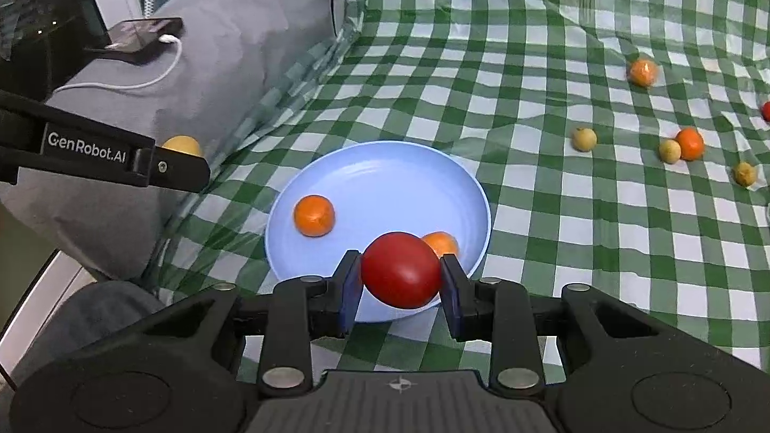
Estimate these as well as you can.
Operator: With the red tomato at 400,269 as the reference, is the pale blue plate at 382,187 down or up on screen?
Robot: up
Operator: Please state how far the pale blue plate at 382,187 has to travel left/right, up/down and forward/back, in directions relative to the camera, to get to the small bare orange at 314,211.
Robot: left by 58 mm; down by 20 mm; back by 46 mm
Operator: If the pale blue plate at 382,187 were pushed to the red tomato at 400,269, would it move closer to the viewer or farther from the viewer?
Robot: closer
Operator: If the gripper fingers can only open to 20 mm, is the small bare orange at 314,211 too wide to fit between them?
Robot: yes
